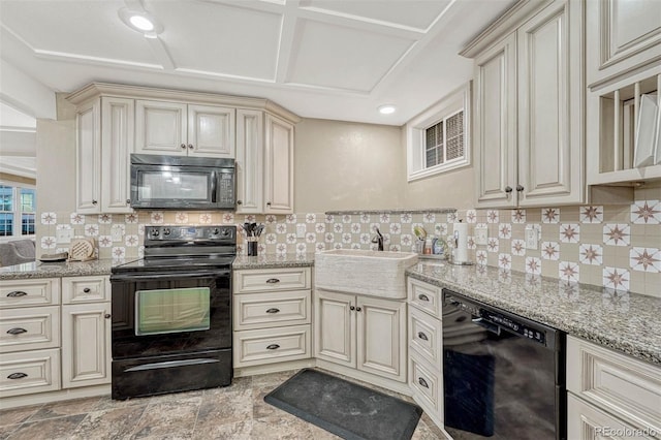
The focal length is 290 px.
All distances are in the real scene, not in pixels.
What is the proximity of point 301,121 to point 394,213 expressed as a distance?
4.33 ft

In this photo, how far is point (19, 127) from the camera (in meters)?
3.29

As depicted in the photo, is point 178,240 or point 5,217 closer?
point 178,240

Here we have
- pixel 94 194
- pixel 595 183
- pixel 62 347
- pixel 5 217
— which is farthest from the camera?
pixel 5 217

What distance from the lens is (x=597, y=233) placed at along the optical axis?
1379 millimetres

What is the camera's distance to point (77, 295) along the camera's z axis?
6.29ft

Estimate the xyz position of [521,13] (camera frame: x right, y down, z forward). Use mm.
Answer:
(935, -1011, 1405)

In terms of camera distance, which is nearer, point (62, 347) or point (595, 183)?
point (595, 183)

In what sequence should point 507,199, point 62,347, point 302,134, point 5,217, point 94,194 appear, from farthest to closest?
1. point 5,217
2. point 302,134
3. point 94,194
4. point 62,347
5. point 507,199

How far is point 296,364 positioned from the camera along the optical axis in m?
2.30

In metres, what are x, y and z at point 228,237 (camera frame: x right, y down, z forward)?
(-0.91, 0.15, 2.57)

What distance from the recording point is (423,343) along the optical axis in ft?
5.61

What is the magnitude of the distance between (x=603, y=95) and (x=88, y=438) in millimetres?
2966

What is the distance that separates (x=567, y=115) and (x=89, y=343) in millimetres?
3019

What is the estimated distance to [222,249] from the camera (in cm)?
255

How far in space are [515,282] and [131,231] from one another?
2.84 meters

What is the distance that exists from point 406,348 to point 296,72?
2.06 meters

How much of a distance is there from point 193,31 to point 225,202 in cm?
120

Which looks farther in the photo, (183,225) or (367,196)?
(367,196)

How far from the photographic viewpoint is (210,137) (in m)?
2.41

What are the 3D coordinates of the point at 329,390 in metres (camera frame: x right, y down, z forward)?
(0.00, 1.18, 1.98)

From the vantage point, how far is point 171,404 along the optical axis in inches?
73.4

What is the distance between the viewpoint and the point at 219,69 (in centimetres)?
203
